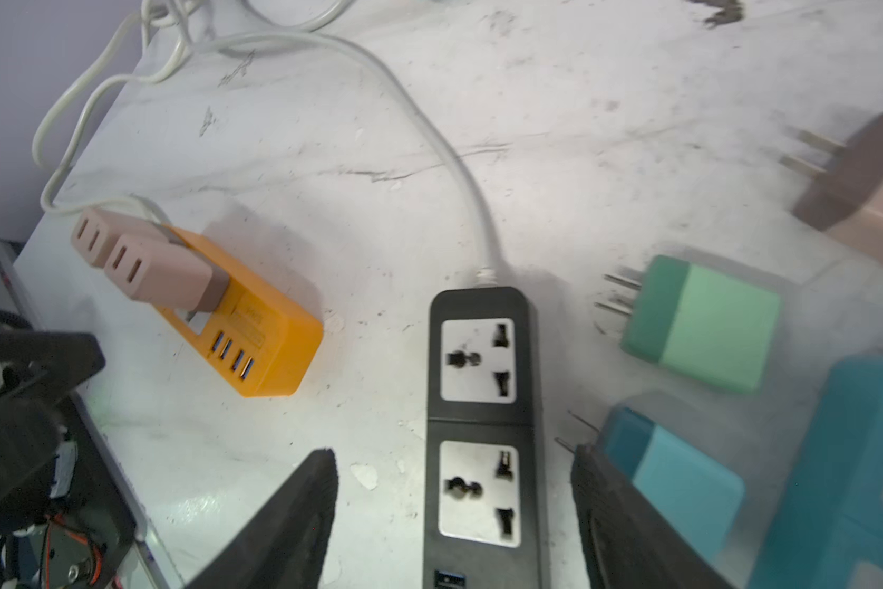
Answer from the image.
<question>Determine the lateral and vertical displacement of the end effector required to align it with the green adapter in the gripper's frame.</question>
<answer>right: 10.1cm; up: 0.6cm</answer>
<question>Still short of the green adapter after the jaws advance 2cm straight ahead?</question>
<answer>yes</answer>
<question>How far does the arm still need to advance before the fingertips are even with the black power strip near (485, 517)?</question>
<answer>2.4cm</answer>
<question>Sideways and up-down adjustment to point the claw at the black power strip?</question>
<answer>right: 1.6cm; down: 6.4cm</answer>
